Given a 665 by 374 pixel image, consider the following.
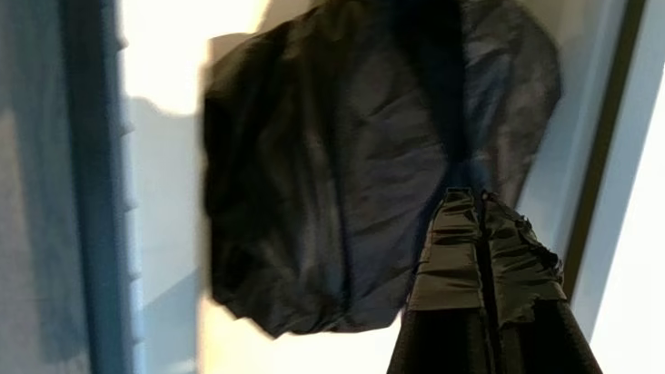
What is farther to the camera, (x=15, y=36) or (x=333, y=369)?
(x=15, y=36)

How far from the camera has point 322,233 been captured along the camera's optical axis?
23.7 cm

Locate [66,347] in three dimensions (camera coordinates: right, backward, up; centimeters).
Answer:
(-25.9, -60.1, -16.0)

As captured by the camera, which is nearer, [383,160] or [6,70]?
[383,160]

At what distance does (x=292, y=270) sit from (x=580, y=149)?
14.6cm

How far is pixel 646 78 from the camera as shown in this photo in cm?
22.3

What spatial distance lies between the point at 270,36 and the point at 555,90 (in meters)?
0.128

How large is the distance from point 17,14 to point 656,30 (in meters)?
0.482

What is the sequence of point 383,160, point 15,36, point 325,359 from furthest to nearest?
point 15,36
point 325,359
point 383,160

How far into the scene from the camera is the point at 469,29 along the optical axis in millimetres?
205

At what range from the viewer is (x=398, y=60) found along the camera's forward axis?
0.763 feet

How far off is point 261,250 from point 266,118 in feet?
0.182

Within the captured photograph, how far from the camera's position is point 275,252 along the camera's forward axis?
0.790 feet

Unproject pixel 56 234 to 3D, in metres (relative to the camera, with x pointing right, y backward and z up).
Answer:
(-0.249, -0.570, -0.046)

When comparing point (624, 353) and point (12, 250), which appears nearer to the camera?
point (624, 353)

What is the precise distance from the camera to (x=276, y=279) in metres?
0.244

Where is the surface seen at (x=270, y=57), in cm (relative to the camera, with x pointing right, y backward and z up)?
(-2.6, -26.5, 5.5)

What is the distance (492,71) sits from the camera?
0.211m

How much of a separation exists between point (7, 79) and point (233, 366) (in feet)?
1.092

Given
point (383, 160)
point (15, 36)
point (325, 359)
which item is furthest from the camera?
point (15, 36)

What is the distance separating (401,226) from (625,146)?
10.1 centimetres

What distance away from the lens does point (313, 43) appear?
9.86 inches

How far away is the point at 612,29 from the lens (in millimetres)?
249
